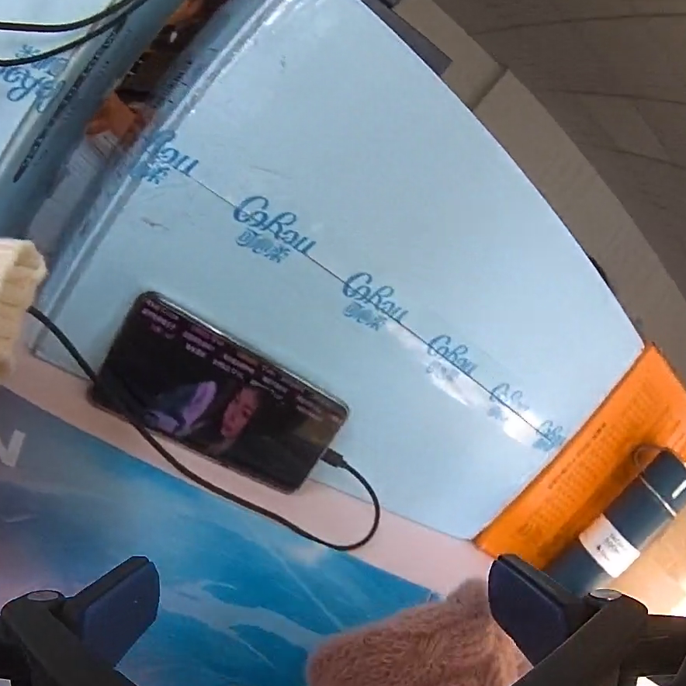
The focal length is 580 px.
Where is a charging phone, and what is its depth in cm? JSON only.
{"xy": [196, 387], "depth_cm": 33.8}
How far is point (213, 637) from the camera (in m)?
0.232
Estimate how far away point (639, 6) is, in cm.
183.8
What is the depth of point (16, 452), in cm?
23.6
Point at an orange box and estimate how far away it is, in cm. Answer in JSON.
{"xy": [649, 408], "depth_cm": 55.4}
